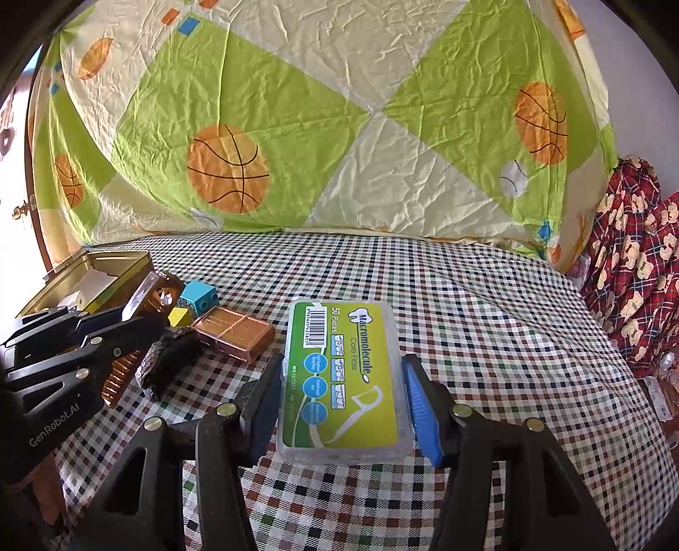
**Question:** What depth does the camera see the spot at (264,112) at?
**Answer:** 31.2 centimetres

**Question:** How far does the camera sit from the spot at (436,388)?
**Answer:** 8.8 centimetres

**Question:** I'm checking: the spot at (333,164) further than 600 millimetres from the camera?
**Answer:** no

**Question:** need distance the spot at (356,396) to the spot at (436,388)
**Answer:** 3.0 centimetres

